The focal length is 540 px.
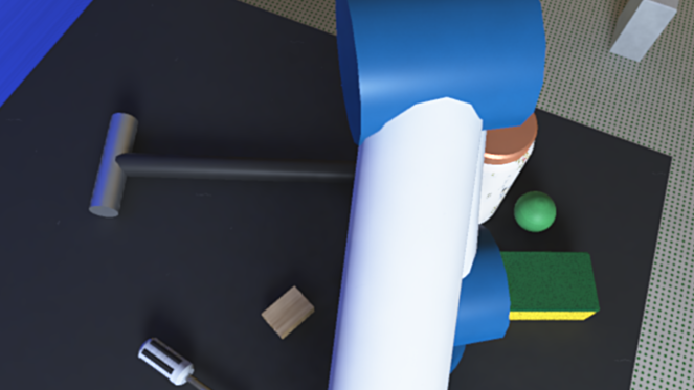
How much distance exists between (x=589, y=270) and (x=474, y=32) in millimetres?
352

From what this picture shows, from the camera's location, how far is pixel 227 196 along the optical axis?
588 mm

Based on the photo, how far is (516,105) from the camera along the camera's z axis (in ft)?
0.90

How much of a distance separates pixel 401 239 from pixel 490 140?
0.22 m

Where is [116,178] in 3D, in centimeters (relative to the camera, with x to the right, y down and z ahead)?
(-23.4, -1.6, 57.0)

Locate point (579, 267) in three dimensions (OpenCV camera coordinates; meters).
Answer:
(0.230, 0.072, 0.517)

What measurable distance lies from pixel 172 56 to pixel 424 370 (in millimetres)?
537

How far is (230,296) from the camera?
0.54 meters

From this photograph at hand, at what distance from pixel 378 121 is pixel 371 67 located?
0.03 meters

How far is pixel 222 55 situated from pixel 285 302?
32.3 centimetres

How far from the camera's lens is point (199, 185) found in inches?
23.33

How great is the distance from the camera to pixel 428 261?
26.2 cm

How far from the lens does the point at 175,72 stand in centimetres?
65.9

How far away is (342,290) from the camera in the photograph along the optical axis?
0.29 meters

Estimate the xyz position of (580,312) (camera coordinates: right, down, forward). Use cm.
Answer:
(22.5, 11.3, 50.2)

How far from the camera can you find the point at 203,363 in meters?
0.51

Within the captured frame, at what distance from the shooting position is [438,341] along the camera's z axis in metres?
0.27
